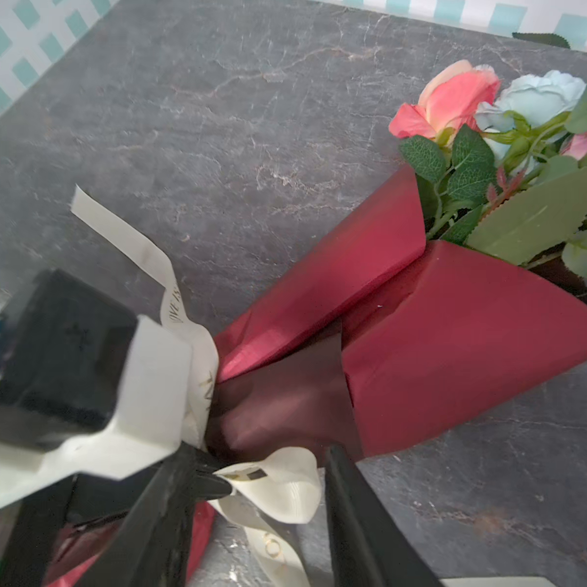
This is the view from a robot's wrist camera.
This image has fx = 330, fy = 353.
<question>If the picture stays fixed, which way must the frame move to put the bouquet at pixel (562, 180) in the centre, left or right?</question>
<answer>Right.</answer>
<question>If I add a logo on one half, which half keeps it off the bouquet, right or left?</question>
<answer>Left.</answer>
